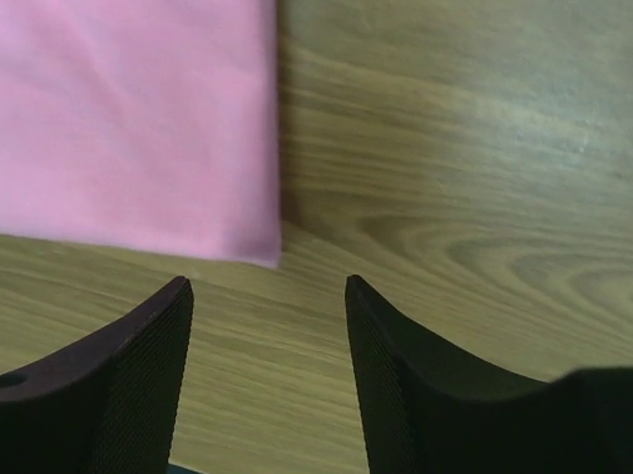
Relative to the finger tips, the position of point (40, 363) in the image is lower.
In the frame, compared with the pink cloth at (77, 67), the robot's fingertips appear lower.
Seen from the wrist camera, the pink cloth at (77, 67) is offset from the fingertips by 6 centimeters left.
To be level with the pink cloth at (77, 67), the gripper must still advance 6 centimeters.
